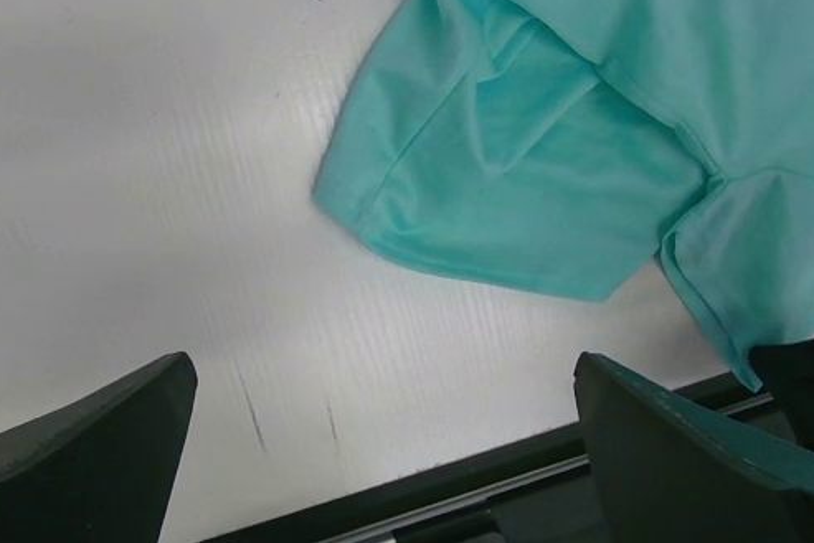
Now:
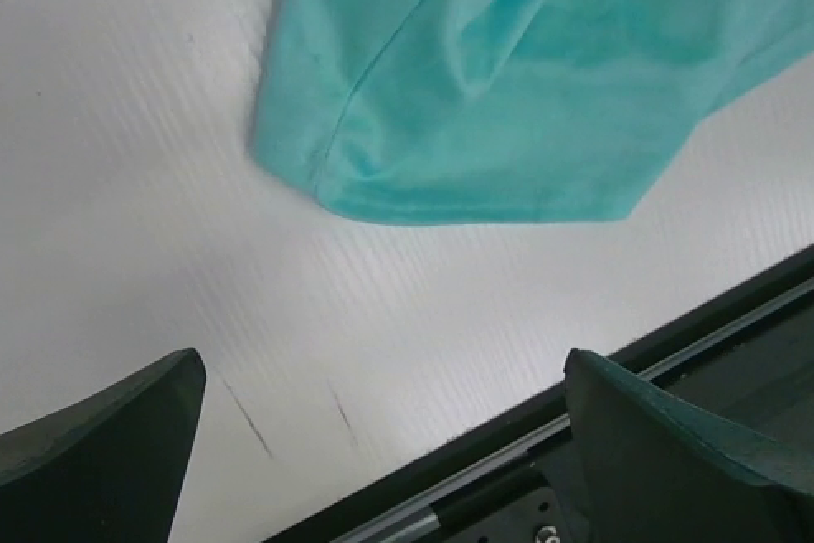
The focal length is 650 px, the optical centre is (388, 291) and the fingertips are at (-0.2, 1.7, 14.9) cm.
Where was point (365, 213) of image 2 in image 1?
[395, 256]
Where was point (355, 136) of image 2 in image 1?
[396, 193]
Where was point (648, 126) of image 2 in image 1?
[629, 230]
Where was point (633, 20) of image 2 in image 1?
[628, 146]
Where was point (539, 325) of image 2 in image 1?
[513, 387]
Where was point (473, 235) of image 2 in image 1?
[477, 292]
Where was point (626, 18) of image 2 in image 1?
[623, 144]
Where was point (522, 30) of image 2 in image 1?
[538, 136]
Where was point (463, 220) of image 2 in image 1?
[472, 278]
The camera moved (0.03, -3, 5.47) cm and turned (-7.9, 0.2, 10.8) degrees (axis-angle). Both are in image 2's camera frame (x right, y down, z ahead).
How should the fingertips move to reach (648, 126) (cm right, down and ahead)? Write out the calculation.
In image 1: (629, 230)
Lens distortion: small
Corrected for the turn = (629, 230) rotated by (7.9, -0.2, -10.8) degrees = (608, 93)
Disparity in x = 608 - 648 = -40 px
Pixels from centre = 608 - 388 = 220 px
Depth = (focal length * move right - pixels from centre * move ahead) / disparity = (650 * 0.03 - 220 * 5.47) / (-40) = (19.5 - 1203.4) / (-40) = -1183.9 / (-40) = 29.6 cm
Right of the camera = (x - centre x) * depth / focal length = (648 - 388) * 29.6 / 650 = 11.8 cm
Down from the camera = (y - centre y) * depth / focal length = (126 - 291) * 29.6 / 650 = -7.5 cm
Offset = (right, down, depth) - fingertips = (11.8, -7.5, 29.6) - (-0.2, 1.7, 14.9) = (12.0, -9.2, 14.7) cm
Would the fingertips close on that exact spot? no
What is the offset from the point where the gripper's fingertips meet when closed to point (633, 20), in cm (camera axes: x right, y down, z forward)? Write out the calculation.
In image 1: (628, 146)
Lens distortion: small
Corrected for the turn = (628, 146) rotated by (7.9, -0.2, -10.8) degrees = (595, 4)
Disparity in x = 595 - 633 = -38 px
Pixels from centre = 595 - 388 = 207 px
Depth = (focal length * move right - pixels from centre * move ahead) / disparity = (650 * 0.03 - 207 * 5.47) / (-38) = (19.5 - 1132.29) / (-38) = -1112.79 / (-38) = 29.3 cm
Right of the camera ≈ 11.1 cm
Down from the camera ≈ -12.3 cm
Offset = (right, down, depth) - fingertips = (11.1, -12.3, 29.3) - (-0.2, 1.7, 14.9) = (11.3, -14.0, 14.4) cm
Would the fingertips close on that exact spot? no
